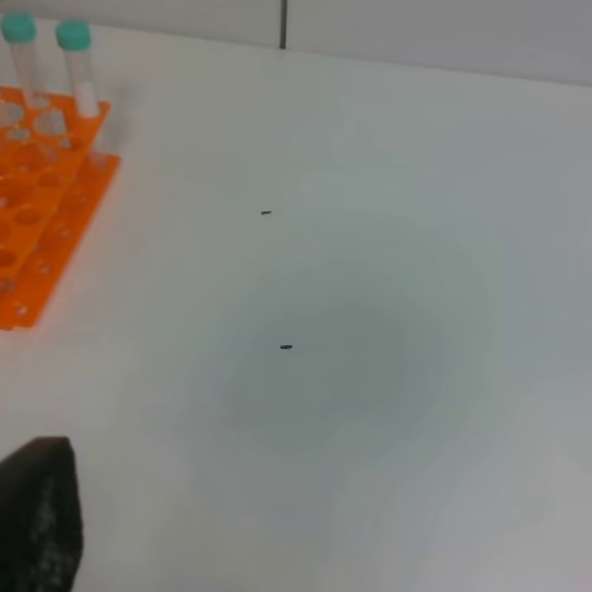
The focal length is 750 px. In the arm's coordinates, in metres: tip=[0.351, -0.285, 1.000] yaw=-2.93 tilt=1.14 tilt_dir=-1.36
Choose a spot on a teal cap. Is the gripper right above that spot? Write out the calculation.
Teal cap: pixel (73, 36)
Spot straight below the gripper: below the image
Offset right in the image ≈ -0.146 m
Offset up in the image ≈ 0.378 m
Image right, in the arm's axes = (cos(yaw), sin(yaw)) = (cos(-2.93), sin(-2.93)) = (-0.978, -0.210)
Image up, in the arm's axes = (-sin(yaw), cos(yaw)) = (0.210, -0.978)
Move = offset right * image right + offset up * image up = -0.146 * (-0.978, -0.210) + 0.378 * (0.210, -0.978) = (0.222, -0.339) m
New position = tip + move = (0.351, -0.285) + (0.222, -0.339) = (0.573, -0.624) m
Distance to move = sqrt(0.222^2 + (-0.339)^2) = 0.405 m
Lined up (within 0.02 m)? 0.405 >= 0.02, so no
